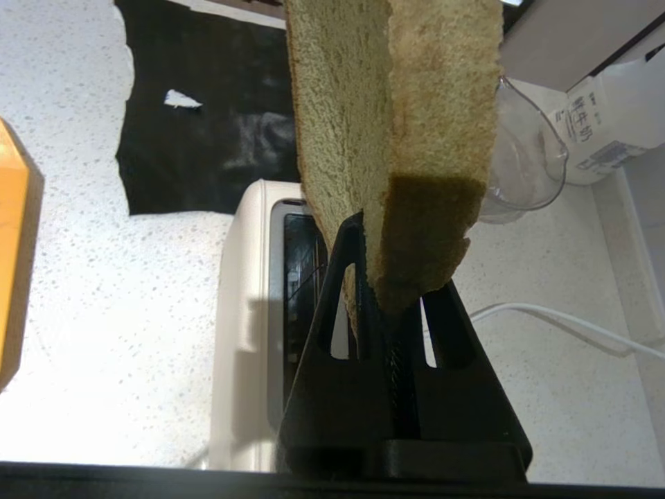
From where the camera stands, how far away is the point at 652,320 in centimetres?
55.6

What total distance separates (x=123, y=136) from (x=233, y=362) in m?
0.286

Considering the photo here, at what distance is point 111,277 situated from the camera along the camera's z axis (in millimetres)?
389

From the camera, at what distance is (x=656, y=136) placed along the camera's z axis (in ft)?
1.743

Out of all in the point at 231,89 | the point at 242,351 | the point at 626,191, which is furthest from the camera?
the point at 626,191

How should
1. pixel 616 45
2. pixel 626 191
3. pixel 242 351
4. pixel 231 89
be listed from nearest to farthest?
pixel 242 351 < pixel 231 89 < pixel 626 191 < pixel 616 45

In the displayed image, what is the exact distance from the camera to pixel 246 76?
0.505 metres

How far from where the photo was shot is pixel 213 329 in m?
0.398

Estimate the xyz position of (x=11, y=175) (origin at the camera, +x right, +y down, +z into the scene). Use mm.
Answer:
(-264, -61, 370)

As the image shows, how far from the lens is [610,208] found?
2.042 ft

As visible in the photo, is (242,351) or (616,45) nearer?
(242,351)

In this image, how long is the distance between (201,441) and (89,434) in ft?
0.276

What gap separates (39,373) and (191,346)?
11.4 cm

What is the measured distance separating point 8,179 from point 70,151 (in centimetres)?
6.4

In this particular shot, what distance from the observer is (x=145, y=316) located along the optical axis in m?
0.386

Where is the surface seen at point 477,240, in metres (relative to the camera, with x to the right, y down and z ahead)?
(0.178, -0.010, 0.549)

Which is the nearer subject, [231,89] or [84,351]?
[84,351]

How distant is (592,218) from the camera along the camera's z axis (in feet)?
2.071

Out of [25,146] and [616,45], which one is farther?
[616,45]

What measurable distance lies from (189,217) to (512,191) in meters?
0.349

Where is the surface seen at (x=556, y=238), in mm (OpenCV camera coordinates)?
(300, -14, 595)

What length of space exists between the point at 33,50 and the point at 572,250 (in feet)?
2.183

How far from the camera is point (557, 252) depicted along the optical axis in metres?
0.587
